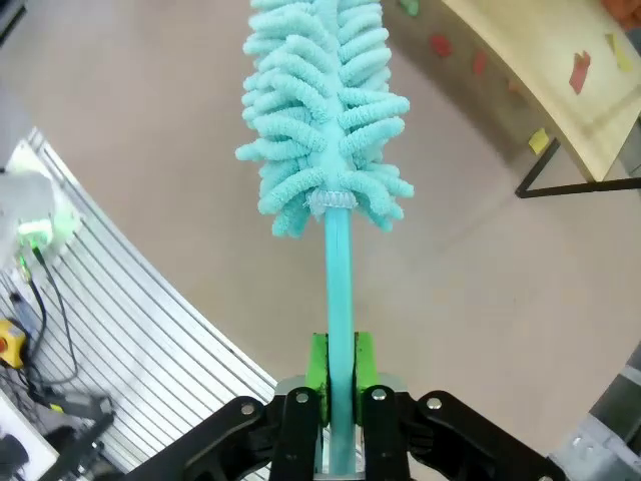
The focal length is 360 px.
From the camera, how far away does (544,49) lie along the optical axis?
251mm

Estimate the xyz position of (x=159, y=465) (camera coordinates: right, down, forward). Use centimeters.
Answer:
(-4.2, 5.7, 7.6)

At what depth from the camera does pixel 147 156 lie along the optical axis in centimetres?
41.4

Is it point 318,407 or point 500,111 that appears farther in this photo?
point 500,111

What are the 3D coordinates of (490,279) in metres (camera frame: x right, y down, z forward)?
(0.223, 0.040, 0.434)

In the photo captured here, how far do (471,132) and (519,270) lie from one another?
0.19 meters

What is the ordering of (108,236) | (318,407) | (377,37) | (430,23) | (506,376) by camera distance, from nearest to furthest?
(318,407) → (377,37) → (430,23) → (506,376) → (108,236)

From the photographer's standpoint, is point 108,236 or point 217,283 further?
point 108,236

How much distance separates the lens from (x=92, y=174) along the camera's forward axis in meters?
0.41

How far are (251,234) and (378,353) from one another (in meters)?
0.22

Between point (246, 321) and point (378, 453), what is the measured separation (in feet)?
1.22

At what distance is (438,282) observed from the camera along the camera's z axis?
43.4 centimetres

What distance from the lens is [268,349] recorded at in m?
0.44

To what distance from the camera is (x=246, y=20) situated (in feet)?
1.30

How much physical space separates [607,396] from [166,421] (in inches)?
79.58

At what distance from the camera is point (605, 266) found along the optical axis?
436 millimetres

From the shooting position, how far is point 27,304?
1.846ft

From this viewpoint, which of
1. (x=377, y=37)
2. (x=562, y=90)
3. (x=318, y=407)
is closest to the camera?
(x=318, y=407)

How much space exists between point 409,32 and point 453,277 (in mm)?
323

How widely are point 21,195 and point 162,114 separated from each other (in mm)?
324

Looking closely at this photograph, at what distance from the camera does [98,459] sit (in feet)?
1.94

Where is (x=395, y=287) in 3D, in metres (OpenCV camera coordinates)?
(0.093, 0.047, 0.434)
